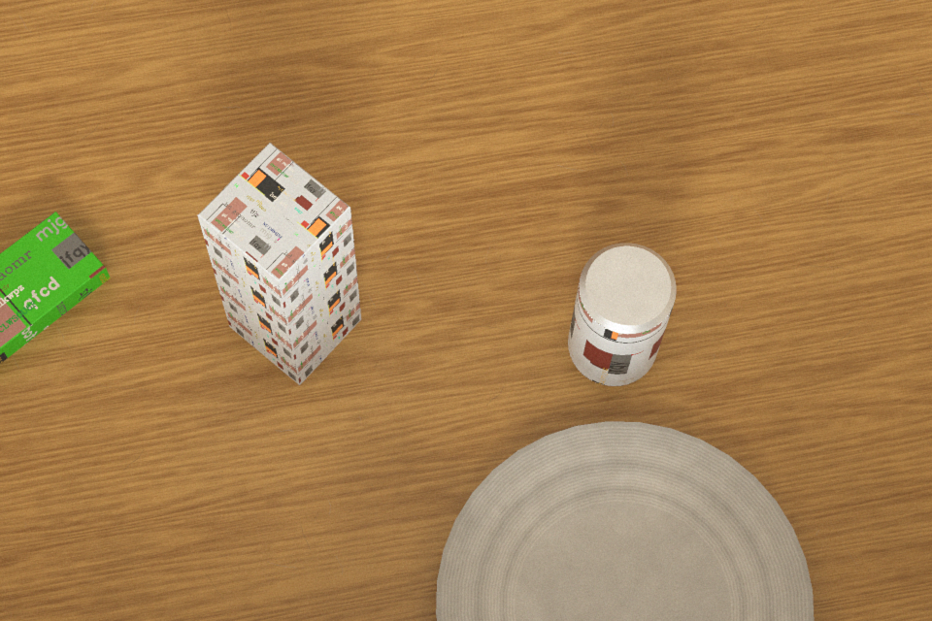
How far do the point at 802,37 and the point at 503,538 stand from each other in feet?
1.541

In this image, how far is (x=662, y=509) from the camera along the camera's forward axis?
1365 millimetres

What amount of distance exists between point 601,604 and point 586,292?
22.2 cm

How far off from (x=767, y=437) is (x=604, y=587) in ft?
0.542

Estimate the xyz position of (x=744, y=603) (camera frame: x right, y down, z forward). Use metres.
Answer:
(0.194, 0.204, 1.340)

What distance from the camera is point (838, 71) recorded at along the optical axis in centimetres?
149.5

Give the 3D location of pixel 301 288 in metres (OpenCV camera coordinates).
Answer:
(-0.107, -0.014, 1.249)

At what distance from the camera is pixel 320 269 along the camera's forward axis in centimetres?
125.5

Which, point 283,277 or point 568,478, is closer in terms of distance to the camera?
point 283,277

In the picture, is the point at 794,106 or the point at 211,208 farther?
the point at 794,106

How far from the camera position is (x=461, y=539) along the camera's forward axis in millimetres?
1341

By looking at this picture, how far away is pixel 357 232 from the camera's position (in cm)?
144.0

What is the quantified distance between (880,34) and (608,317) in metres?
0.386

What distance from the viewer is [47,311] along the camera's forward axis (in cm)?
138.9

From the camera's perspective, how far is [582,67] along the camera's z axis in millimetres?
1492

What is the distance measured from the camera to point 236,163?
145.8 centimetres

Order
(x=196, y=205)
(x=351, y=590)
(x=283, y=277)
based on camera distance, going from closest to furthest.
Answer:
(x=283, y=277), (x=351, y=590), (x=196, y=205)
